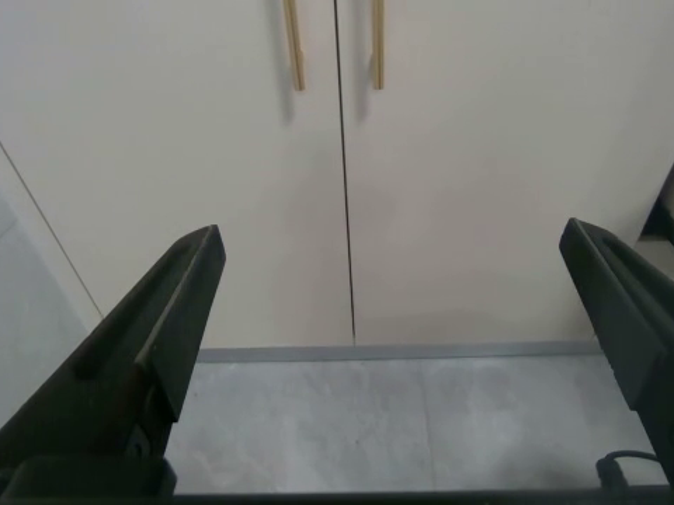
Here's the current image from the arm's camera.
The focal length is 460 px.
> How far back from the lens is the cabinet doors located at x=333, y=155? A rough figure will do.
It's about 52 cm away.
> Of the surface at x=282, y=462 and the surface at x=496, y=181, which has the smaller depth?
The surface at x=496, y=181 is nearer the lens.
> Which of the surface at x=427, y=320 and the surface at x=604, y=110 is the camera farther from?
The surface at x=427, y=320, by depth.
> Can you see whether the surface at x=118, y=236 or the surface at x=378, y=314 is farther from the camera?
The farther one is the surface at x=378, y=314.
